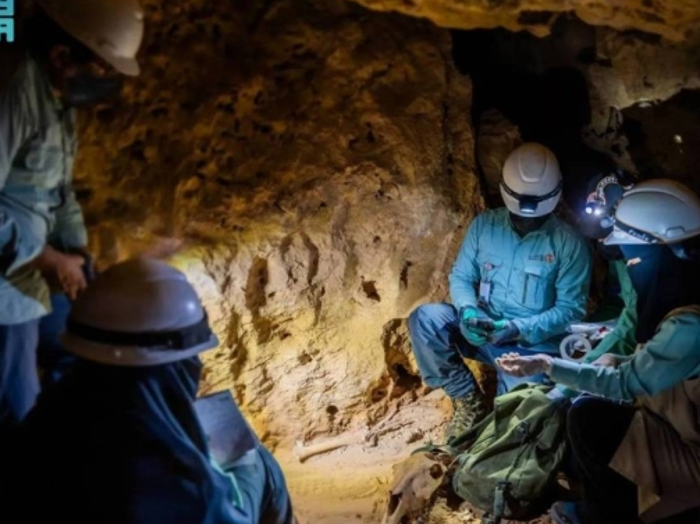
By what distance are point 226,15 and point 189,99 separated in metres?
0.60

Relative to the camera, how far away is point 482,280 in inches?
228

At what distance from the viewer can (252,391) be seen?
18.3ft

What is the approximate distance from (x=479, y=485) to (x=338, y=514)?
0.97 meters

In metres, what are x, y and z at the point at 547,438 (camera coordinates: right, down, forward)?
(1.26, 1.12, 4.56)

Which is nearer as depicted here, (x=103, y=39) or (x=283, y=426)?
(x=103, y=39)

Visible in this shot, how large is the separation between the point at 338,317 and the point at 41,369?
8.72 ft

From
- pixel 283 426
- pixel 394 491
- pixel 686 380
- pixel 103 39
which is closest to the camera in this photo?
pixel 103 39

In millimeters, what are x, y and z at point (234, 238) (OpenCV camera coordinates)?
(-765, -157, 4751)

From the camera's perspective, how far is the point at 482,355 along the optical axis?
5707 millimetres

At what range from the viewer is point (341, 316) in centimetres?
582

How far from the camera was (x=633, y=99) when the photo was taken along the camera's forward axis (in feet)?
18.8

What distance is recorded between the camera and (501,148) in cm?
630

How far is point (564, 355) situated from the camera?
507 cm

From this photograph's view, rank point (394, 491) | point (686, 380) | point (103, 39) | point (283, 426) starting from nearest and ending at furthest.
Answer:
point (103, 39)
point (686, 380)
point (394, 491)
point (283, 426)

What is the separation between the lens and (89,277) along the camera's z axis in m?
3.63

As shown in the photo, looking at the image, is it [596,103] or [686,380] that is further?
[596,103]

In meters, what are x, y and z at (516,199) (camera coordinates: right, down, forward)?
(1.27, -0.48, 5.46)

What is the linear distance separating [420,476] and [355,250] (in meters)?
1.77

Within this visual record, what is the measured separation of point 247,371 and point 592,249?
3.38m

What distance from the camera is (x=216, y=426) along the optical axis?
318 cm

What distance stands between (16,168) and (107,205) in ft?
1.93

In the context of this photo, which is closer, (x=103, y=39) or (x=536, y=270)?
(x=103, y=39)
